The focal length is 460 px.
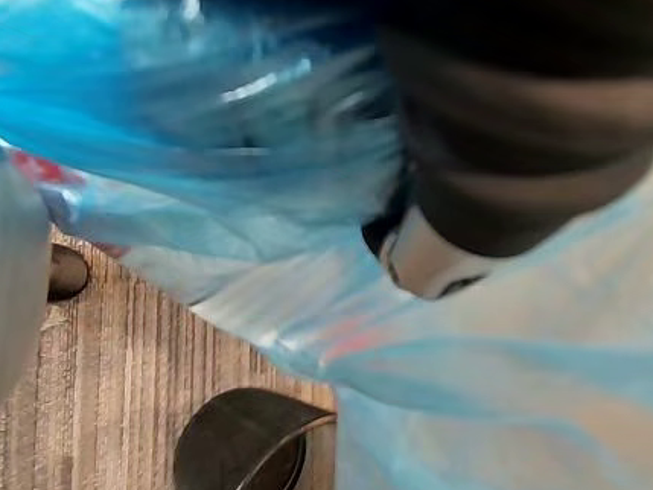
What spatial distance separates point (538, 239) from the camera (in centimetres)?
7.4

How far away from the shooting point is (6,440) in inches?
20.71

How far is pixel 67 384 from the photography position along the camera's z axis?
0.555m

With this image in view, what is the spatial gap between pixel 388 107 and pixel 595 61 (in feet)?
0.127

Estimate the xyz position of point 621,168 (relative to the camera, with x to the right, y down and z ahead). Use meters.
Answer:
(0.039, -0.010, 0.059)

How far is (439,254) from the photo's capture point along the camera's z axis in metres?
0.088

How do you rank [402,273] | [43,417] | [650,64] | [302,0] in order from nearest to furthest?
[650,64] → [302,0] → [402,273] → [43,417]

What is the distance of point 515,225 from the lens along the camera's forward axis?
7.1 cm

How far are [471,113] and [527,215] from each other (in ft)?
0.063

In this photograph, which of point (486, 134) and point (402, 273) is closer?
point (486, 134)

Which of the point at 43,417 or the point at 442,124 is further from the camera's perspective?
the point at 43,417

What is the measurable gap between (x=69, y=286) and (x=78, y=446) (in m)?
0.194

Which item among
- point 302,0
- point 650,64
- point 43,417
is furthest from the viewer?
point 43,417

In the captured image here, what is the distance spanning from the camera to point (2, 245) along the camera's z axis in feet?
0.339

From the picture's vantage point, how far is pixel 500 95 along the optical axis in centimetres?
5.5

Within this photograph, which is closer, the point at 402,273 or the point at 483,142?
the point at 483,142

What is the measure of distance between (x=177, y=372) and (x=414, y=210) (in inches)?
23.63

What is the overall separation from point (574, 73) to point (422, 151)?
2.3 centimetres

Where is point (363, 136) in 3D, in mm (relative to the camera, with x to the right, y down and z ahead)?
(7, -21, 89)

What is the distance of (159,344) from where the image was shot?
0.605 metres

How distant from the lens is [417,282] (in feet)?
0.333

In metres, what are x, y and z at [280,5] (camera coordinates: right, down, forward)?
(-0.007, -0.036, 0.070)

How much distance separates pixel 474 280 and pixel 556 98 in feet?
0.163
